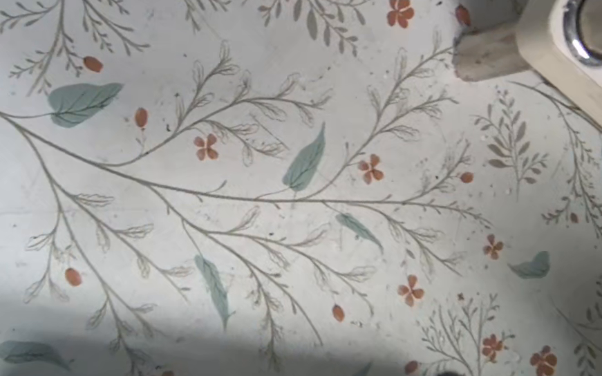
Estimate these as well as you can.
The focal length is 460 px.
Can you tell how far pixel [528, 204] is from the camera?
12 in.

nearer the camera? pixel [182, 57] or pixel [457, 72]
Pixel [182, 57].

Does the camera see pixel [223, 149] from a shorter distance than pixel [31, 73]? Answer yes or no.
No.

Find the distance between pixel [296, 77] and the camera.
9 in.

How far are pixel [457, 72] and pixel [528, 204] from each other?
3 in.

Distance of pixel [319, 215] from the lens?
9 in.

